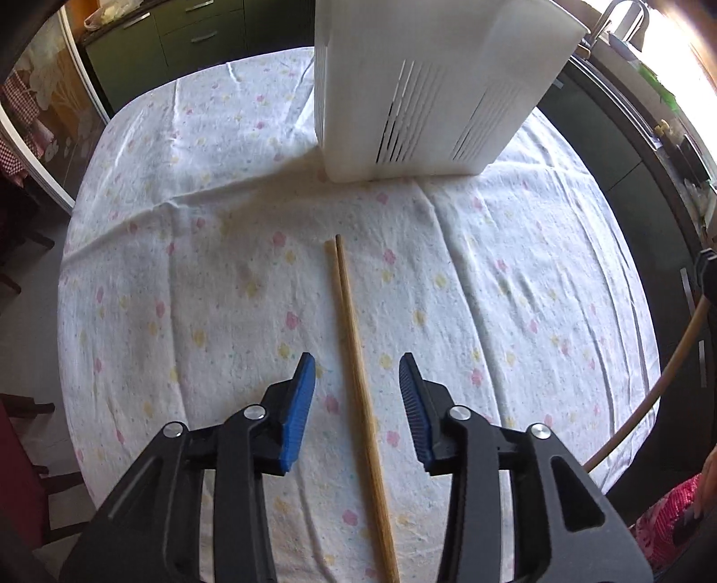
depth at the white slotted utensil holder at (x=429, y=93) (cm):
11.0
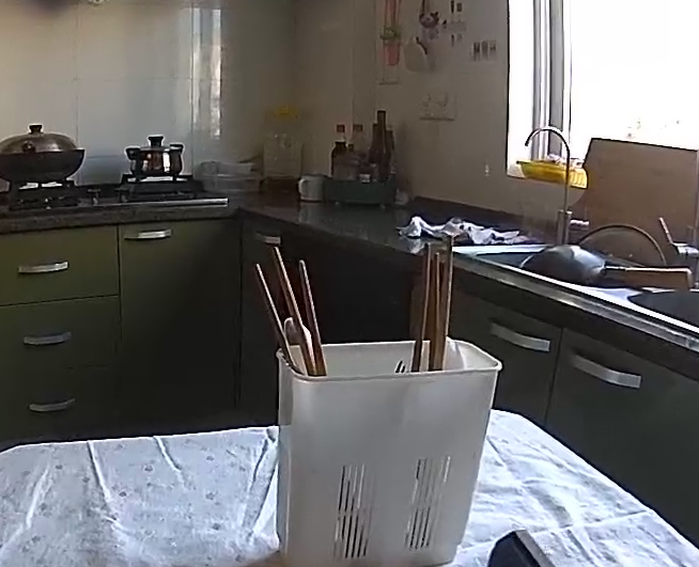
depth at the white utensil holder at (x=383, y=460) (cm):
41.2
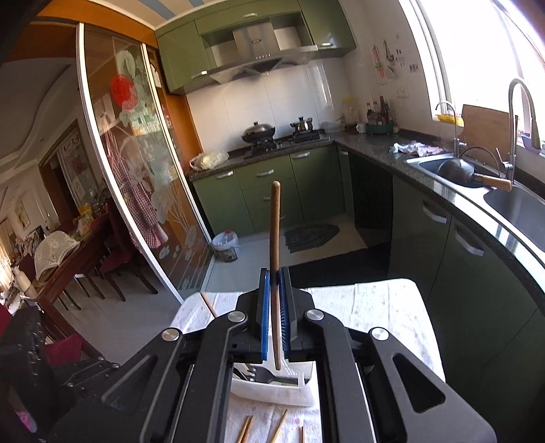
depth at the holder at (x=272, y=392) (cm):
17.5
